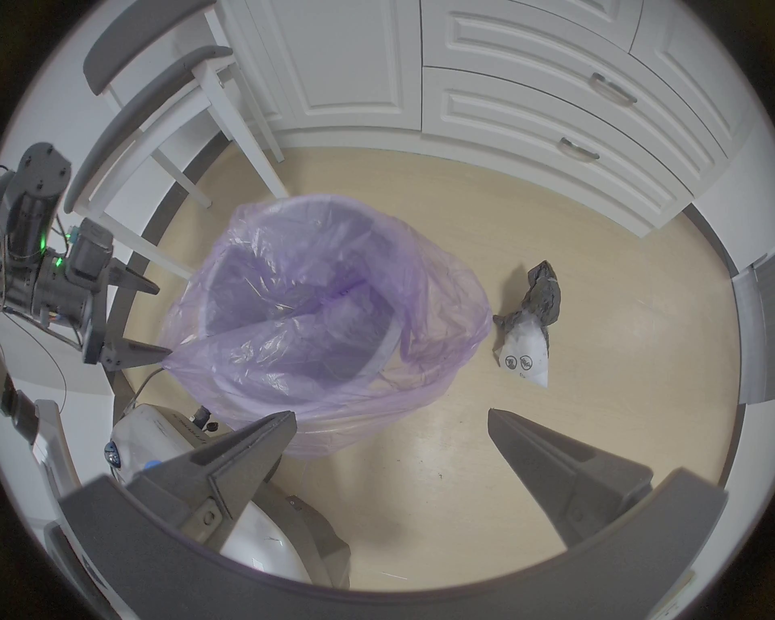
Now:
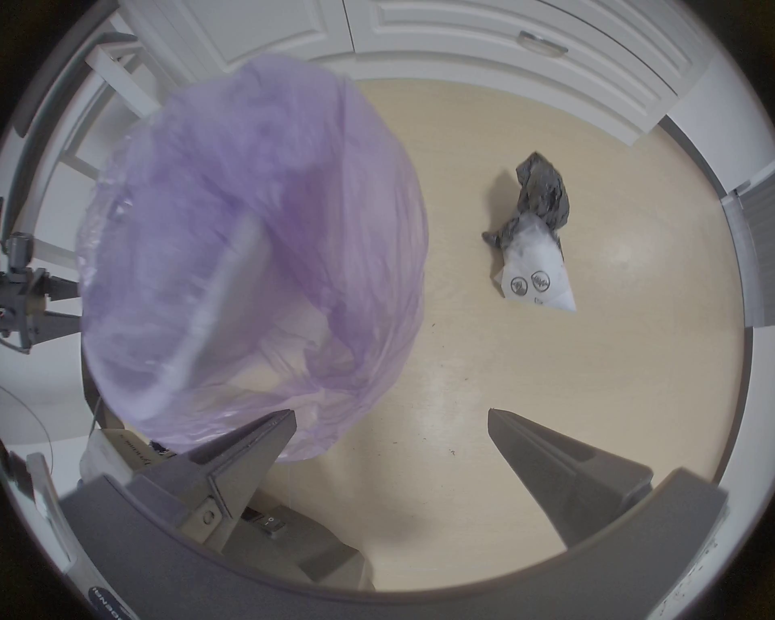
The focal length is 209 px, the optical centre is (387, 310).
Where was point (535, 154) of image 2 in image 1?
[545, 262]
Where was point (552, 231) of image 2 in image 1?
[543, 327]
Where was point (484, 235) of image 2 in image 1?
[494, 317]
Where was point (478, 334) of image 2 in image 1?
[475, 390]
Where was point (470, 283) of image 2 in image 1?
[476, 352]
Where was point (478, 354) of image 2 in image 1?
[473, 405]
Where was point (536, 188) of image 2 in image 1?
[536, 297]
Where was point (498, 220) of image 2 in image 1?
[507, 308]
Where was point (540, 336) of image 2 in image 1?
[522, 400]
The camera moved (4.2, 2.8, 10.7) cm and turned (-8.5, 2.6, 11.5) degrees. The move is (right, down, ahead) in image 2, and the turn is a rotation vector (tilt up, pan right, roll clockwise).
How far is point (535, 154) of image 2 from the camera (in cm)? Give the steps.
Match in image 1: (545, 262)
Lens distortion: too large to triangulate
Estimated depth ≈ 21.6 cm
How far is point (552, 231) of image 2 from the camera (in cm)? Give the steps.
Match in image 1: (543, 327)
Lens distortion: too large to triangulate
Estimated depth ≈ 21.1 cm
